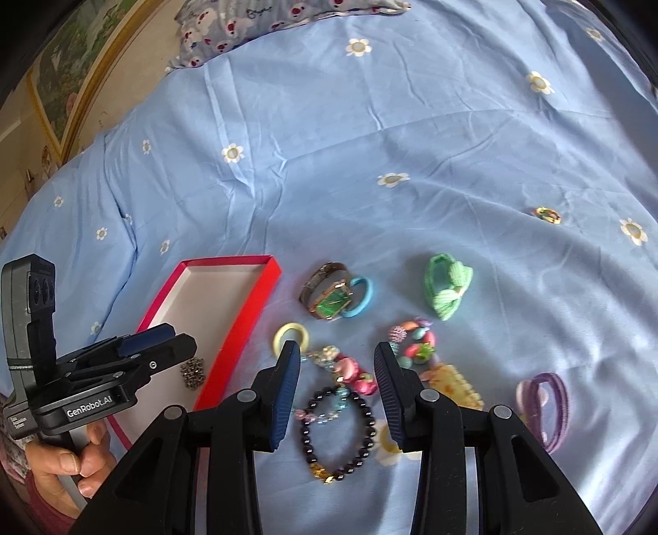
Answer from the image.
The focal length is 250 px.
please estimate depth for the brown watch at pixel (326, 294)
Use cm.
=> around 21.9 cm
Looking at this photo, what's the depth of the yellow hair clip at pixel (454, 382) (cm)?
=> around 12.8 cm
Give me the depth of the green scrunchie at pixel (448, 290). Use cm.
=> around 17.0 cm
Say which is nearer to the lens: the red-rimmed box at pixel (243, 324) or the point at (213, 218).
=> the red-rimmed box at pixel (243, 324)
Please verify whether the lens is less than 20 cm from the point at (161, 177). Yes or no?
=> no
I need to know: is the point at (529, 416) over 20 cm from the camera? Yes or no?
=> no
